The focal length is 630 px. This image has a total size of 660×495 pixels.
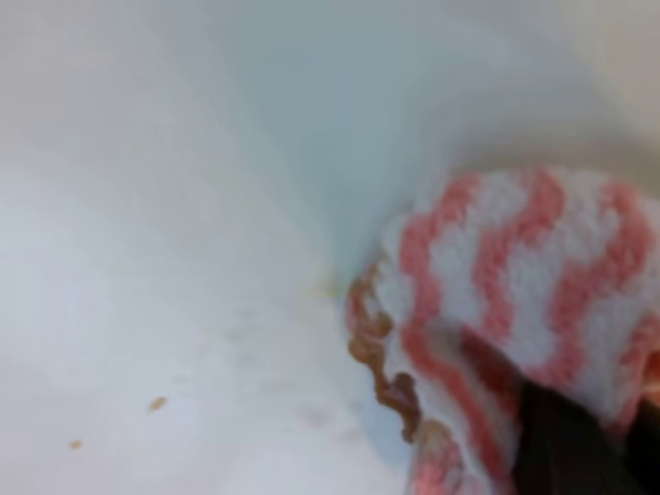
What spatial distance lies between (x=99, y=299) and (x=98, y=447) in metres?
0.036

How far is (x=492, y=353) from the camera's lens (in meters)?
0.122

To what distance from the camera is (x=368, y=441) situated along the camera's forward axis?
13.3 centimetres

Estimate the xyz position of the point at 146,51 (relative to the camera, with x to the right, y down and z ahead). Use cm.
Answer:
(-3.1, -3.9, 11.5)

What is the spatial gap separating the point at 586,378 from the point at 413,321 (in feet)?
0.110

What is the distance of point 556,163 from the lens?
0.391 ft

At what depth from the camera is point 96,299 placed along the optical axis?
0.134 meters

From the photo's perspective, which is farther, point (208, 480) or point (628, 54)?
point (208, 480)

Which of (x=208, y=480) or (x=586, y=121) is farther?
(x=208, y=480)

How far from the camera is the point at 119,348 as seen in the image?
0.452 feet

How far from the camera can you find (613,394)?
110mm

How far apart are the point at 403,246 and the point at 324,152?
28mm

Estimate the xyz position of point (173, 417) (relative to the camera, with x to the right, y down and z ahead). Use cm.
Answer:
(-3.2, 3.3, 13.9)

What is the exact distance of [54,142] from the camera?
12.4cm

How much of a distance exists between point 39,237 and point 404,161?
0.247 ft

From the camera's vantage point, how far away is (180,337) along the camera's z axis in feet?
0.442

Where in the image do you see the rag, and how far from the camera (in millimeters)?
(516, 279), 117 millimeters
